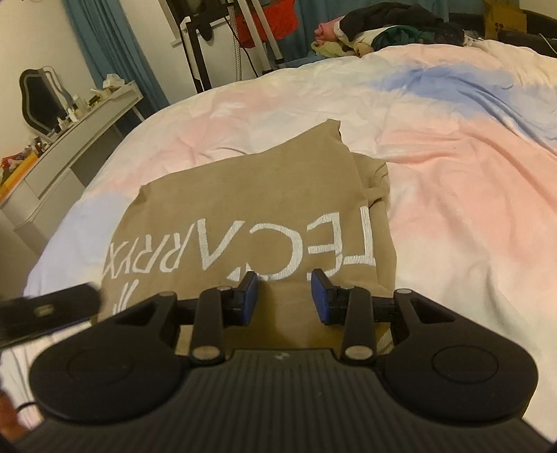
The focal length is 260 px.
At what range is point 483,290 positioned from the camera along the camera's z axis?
0.135m

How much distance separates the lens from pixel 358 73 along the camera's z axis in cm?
42.1

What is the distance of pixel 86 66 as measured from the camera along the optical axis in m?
1.312

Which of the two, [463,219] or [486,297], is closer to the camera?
[486,297]

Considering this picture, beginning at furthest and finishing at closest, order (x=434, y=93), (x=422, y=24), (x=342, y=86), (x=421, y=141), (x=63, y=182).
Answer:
(x=63, y=182), (x=422, y=24), (x=342, y=86), (x=434, y=93), (x=421, y=141)

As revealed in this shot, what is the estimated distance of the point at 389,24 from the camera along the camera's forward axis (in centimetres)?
82.3

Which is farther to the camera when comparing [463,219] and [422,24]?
[422,24]

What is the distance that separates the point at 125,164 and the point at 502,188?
23.93 inches

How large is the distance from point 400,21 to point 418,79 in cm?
84.8

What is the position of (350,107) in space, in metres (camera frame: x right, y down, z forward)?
(0.105, -0.175, 0.347)

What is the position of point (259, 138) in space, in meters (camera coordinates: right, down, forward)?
(-0.027, -0.123, 0.352)

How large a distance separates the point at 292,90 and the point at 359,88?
5.34 inches

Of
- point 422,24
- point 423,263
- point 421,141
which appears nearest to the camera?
point 423,263

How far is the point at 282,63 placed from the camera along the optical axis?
1.127m

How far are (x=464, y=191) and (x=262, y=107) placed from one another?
36.0 cm

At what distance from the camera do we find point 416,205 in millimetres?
200

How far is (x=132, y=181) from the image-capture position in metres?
0.403

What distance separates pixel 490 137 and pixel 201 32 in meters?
1.726

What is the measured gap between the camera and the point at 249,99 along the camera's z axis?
48.1 cm

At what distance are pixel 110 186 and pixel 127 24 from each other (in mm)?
1710

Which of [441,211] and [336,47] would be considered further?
[336,47]

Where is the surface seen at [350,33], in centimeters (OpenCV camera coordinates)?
(32.3, -87.6, 91.3)

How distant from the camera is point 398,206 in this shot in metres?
0.206
